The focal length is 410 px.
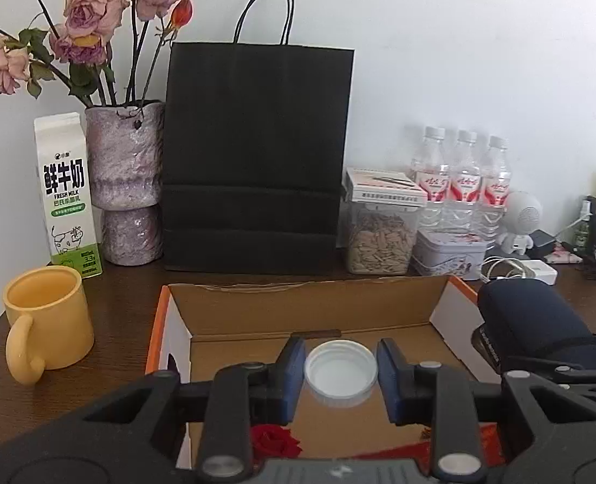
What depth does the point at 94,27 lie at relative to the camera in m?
0.373

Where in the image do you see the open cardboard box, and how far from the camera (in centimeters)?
(310,308), 43.6 centimeters

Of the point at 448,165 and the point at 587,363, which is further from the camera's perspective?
the point at 448,165

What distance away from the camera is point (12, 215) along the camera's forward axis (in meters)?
0.640

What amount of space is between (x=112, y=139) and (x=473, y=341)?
1.685 ft

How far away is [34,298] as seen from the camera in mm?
385

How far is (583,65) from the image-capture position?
0.600 metres

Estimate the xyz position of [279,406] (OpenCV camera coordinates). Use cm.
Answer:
(-0.5, 4.2, 9.8)

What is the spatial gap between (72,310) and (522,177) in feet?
2.471

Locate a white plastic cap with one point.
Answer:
(341, 373)

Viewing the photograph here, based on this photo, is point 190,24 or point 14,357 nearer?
point 14,357

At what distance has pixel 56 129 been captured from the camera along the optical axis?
461mm

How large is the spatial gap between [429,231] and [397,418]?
1.843ft

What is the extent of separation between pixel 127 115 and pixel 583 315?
722 mm

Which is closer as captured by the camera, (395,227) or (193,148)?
(193,148)

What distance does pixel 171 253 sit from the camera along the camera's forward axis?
0.579 m

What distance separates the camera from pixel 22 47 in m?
0.379

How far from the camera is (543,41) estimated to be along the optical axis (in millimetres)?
585

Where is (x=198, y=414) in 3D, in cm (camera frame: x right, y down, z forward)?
(-2.6, 4.3, 9.5)
